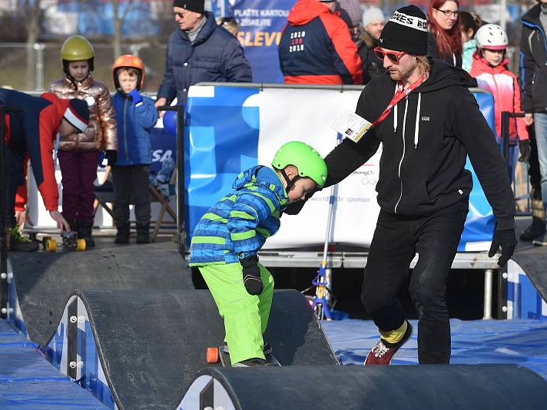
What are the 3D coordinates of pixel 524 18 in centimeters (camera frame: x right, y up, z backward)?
(233, 174, -2052)

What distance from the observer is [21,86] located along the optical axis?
211ft

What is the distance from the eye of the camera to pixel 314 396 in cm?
940

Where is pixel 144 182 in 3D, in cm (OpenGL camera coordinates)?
(-122, 21, -2093)

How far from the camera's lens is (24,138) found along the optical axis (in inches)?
747

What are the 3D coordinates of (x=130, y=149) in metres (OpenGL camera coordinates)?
(-1.34, 0.52, -20.60)

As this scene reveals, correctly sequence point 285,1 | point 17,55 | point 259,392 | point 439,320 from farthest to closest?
point 17,55, point 285,1, point 439,320, point 259,392

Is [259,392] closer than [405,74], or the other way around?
[259,392]

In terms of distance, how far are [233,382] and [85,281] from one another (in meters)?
8.76

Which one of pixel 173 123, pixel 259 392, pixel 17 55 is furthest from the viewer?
pixel 17 55

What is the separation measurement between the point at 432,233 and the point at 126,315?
1.98 m

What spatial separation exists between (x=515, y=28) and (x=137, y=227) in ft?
197

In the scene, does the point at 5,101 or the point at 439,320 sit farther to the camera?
the point at 5,101

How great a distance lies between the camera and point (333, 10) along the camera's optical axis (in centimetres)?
2081

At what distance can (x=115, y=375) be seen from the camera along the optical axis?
40.2ft

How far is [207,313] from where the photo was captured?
1356 centimetres

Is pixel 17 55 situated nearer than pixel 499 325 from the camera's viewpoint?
No

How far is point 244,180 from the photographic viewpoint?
12470 mm

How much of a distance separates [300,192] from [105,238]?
9833mm

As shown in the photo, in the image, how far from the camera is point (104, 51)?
73.6 meters

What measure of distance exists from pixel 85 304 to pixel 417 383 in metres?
4.04

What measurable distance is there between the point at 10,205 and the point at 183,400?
8479mm

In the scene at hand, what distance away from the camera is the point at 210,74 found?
20660 mm
